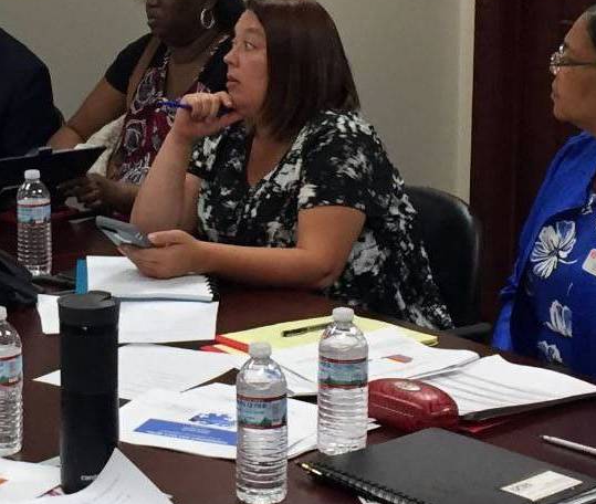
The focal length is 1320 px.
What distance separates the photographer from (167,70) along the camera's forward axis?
3950 mm

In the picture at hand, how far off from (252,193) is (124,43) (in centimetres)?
243

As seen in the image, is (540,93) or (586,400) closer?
(586,400)

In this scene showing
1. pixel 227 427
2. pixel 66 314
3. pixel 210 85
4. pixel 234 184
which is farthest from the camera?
pixel 210 85

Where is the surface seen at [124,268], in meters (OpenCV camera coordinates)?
(-0.34, 0.03, 2.57)

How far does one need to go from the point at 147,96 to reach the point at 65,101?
152 centimetres

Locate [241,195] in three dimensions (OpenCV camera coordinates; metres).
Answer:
(-0.12, -0.12, 2.82)

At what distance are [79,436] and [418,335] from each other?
2.61 ft

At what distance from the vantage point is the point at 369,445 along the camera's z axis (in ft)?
5.36

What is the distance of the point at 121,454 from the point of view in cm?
151

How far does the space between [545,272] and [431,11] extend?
1857 mm

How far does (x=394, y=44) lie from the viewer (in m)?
4.18

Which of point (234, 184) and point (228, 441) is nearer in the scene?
point (228, 441)

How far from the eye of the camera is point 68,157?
309 centimetres

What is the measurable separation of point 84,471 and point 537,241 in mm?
1213

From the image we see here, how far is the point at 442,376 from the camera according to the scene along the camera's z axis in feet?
6.38

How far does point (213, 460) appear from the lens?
164 cm

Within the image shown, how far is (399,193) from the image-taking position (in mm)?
2704

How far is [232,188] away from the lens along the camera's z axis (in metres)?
2.84

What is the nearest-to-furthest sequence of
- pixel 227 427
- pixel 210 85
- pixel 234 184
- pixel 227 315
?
pixel 227 427 < pixel 227 315 < pixel 234 184 < pixel 210 85

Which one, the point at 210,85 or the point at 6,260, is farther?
the point at 210,85

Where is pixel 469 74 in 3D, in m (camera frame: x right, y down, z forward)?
(0.53, -0.55, 4.09)

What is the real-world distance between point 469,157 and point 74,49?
188cm
